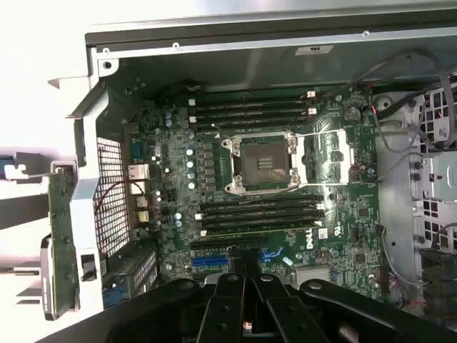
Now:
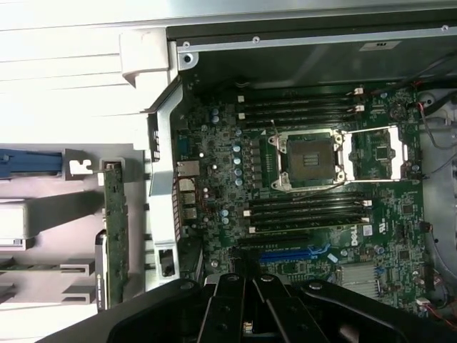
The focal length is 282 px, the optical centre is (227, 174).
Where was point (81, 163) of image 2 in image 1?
[16, 167]
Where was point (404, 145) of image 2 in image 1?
[351, 148]
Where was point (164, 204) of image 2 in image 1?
[85, 209]
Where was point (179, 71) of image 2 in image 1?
[101, 78]
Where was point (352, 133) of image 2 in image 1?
[305, 136]
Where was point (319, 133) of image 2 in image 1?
[273, 136]
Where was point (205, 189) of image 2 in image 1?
[157, 192]
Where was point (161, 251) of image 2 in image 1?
[83, 256]
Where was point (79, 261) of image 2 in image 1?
[34, 264]
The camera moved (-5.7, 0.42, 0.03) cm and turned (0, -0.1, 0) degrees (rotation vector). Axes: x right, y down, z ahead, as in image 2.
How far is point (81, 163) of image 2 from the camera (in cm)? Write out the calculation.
In image 1: (16, 167)
Lens distortion: small
With the camera's turn undone = (16, 167) rotated by (0, 0.1, 0) degrees = (17, 167)
Shift in x = 17 - 81 = -64 px
Pixels from centre = 17 - 227 = -210 px
Depth = (focal length * move right - pixels from centre * move ahead) / shift = (282 * (-5.7) - (-210) * 0.03) / (-64) = (-1607.4 - (-6.3)) / (-64) = -1601.1 / (-64) = 25.0 cm
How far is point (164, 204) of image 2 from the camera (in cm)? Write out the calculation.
In image 1: (85, 209)
Lens distortion: small
With the camera's turn undone = (85, 209) rotated by (0, 0.1, 0) degrees = (86, 209)
Shift in x = 86 - 164 = -78 px
Pixels from centre = 86 - 227 = -141 px
Depth = (focal length * move right - pixels from centre * move ahead) / shift = (282 * (-5.7) - (-141) * 0.03) / (-78) = (-1607.4 - (-4.23)) / (-78) = -1603.17 / (-78) = 20.6 cm
